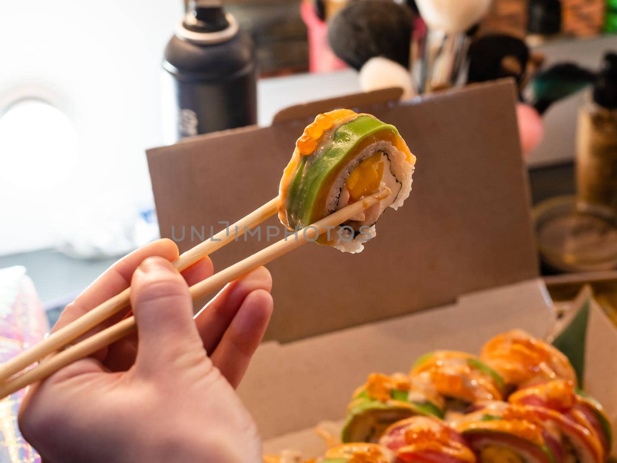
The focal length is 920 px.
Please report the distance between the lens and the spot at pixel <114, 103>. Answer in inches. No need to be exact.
The camera is 23 in from the spot at pixel <114, 103>.
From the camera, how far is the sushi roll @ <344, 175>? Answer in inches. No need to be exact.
It's roughly 13 in from the lens.
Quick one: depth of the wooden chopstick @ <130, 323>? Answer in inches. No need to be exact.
Looks like 13 in.
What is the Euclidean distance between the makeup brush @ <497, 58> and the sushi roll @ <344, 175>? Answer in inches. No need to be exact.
9 in or so.
